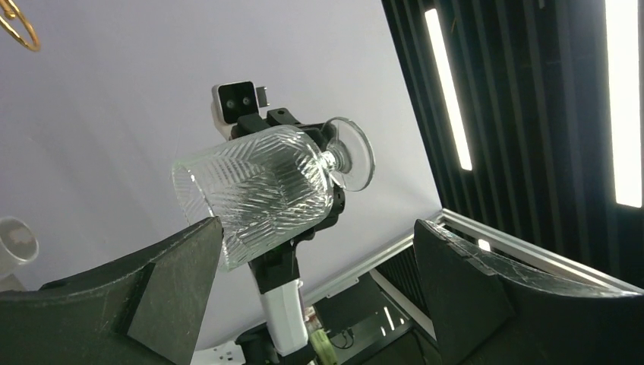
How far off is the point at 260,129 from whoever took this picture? ~30.7 cm
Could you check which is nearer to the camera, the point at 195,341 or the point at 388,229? the point at 195,341
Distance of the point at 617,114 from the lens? ~146.6 cm
